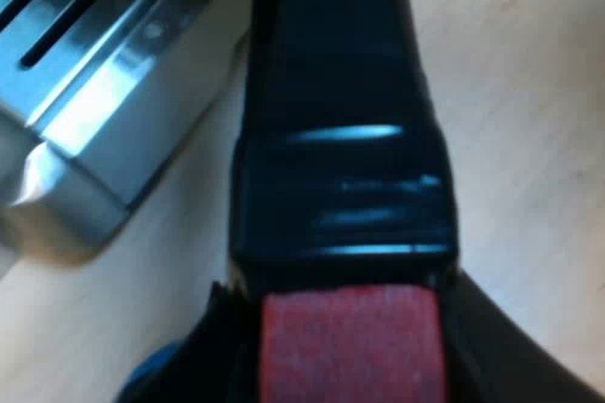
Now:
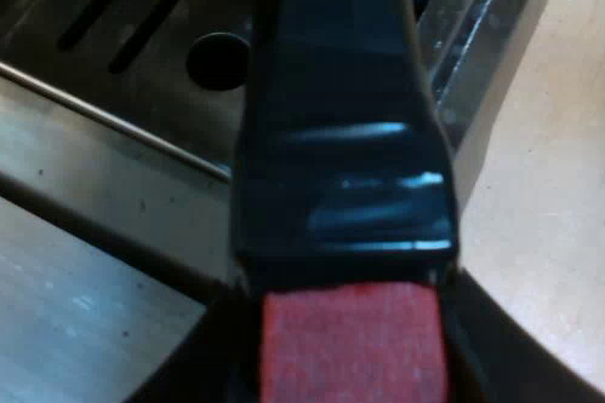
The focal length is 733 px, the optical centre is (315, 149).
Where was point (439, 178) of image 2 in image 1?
moved
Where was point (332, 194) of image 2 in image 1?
moved
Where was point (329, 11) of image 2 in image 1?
moved
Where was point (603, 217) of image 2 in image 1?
hidden
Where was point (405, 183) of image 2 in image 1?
moved
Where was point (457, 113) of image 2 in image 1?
[167, 23]
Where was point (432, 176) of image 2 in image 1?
moved
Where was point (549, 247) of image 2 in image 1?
hidden
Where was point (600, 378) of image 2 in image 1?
hidden
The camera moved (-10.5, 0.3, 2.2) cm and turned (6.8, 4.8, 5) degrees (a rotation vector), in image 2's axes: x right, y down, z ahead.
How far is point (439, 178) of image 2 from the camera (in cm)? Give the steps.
Same point in image 1: it moved, so can't triangulate
Depth by eye ≈ 8.4 cm
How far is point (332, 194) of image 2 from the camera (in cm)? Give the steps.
Same point in image 1: it moved, so can't triangulate
Depth by eye ≈ 8.3 cm
